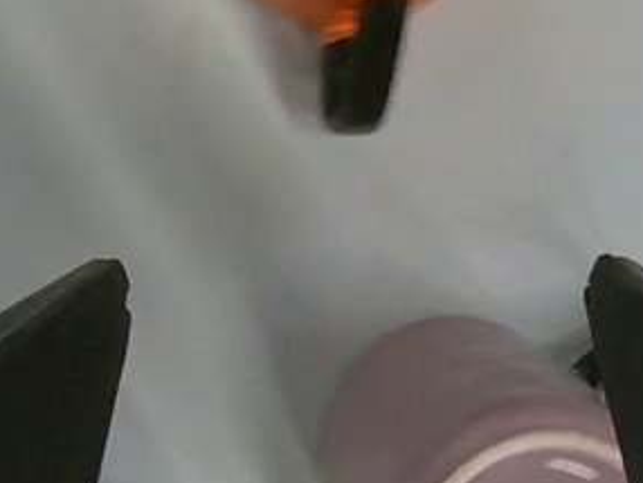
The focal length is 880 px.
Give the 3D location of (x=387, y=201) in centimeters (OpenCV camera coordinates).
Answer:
(2.1, -1.3, 28.2)

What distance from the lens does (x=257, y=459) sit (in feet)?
0.941

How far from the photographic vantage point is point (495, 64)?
281 millimetres

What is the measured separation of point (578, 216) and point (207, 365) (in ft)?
0.429

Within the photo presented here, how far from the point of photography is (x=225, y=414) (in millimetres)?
284

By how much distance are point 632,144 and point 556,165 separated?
0.028 m

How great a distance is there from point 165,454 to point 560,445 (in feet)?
0.427

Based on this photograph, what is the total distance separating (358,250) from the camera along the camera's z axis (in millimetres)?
283

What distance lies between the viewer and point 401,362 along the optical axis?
26.7 cm

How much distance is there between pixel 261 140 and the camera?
0.275m

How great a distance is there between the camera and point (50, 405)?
11.7 centimetres

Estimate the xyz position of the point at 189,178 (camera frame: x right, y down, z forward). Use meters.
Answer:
(-0.040, -0.020, 0.274)

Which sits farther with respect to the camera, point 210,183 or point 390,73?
point 210,183

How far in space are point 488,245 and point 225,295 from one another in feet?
0.284

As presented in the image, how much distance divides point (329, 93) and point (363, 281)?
0.219 ft

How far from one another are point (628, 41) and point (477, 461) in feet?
0.512

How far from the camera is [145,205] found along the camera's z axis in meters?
0.273

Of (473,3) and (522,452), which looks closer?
(522,452)

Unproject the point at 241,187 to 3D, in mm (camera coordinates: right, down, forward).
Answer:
(-25, -17, 276)

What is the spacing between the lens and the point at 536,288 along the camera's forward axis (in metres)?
0.292

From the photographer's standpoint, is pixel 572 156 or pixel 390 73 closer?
pixel 390 73
